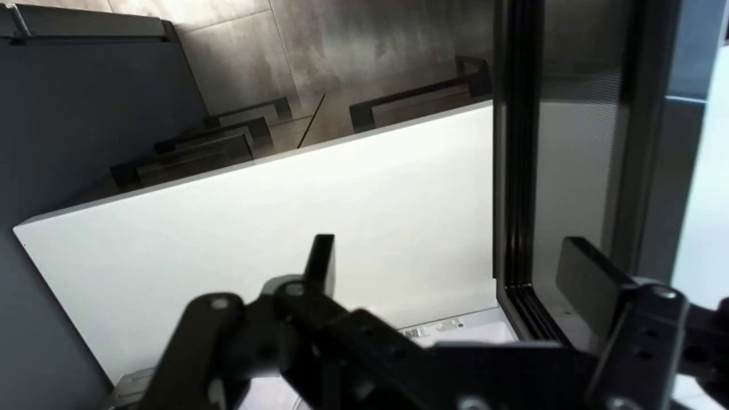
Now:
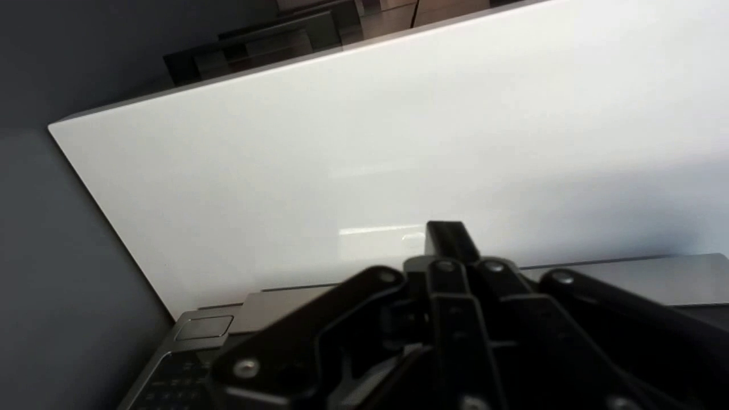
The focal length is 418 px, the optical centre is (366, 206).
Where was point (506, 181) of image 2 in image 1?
[371, 248]
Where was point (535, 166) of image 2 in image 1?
[389, 236]
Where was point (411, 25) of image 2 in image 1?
[301, 142]
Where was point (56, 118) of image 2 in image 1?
[19, 221]
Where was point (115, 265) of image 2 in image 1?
[62, 339]
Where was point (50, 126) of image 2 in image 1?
[15, 228]
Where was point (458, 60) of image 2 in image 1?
[327, 170]
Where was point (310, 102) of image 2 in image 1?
[227, 200]
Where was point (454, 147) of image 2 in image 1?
[332, 226]
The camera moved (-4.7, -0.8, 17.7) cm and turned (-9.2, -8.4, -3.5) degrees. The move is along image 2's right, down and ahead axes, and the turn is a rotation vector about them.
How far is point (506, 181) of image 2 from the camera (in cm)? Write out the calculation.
Match in image 1: (371, 248)
Lens distortion: small
Corrected for the turn = (371, 248) rotated by (9.2, 8.4, 3.5) degrees = (432, 183)
Disparity in x = 432 - 506 = -74 px
Pixels from centre = 432 - 366 = 66 px
Depth = (focal length * move right - pixels from centre * move ahead) / disparity = (418 * (-4.7) - 66 * 17.7) / (-74) = (-1964.6 - 1168.2) / (-74) = -3132.8 / (-74) = 42.3 cm
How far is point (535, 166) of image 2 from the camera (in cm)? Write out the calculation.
Match in image 1: (389, 236)
Lens distortion: small
Corrected for the turn = (389, 236) rotated by (9.2, 8.4, 3.5) degrees = (452, 172)
Disparity in x = 452 - 535 = -83 px
Pixels from centre = 452 - 366 = 86 px
Depth = (focal length * move right - pixels from centre * move ahead) / disparity = (418 * (-4.7) - 86 * 17.7) / (-83) = (-1964.6 - 1522.2) / (-83) = -3486.8 / (-83) = 42.0 cm
